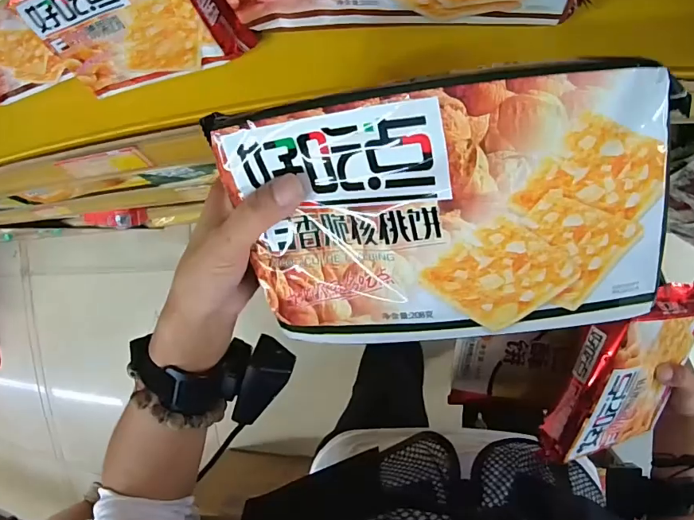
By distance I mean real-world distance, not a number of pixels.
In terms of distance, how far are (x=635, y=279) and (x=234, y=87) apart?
27.8 centimetres

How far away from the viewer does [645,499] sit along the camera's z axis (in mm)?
348

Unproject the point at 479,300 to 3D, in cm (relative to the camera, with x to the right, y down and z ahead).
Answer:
(6.6, 2.1, 23.8)

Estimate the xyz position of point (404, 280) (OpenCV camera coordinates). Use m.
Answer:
(0.028, 0.010, 0.242)

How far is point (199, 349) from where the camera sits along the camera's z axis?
291 mm

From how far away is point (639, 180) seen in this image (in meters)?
0.184

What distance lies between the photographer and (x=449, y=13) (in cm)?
27.5

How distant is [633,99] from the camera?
0.545 feet

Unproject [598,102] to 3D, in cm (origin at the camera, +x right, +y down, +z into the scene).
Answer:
(10.2, -6.3, 17.1)

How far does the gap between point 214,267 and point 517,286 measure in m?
0.156

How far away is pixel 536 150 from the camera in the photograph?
18.9cm

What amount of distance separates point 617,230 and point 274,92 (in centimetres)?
22.9

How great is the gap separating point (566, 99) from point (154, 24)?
248 millimetres

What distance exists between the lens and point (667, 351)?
0.305 m

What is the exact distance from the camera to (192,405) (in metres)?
0.307

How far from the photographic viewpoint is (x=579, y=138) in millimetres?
181

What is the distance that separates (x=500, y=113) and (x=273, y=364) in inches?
8.65
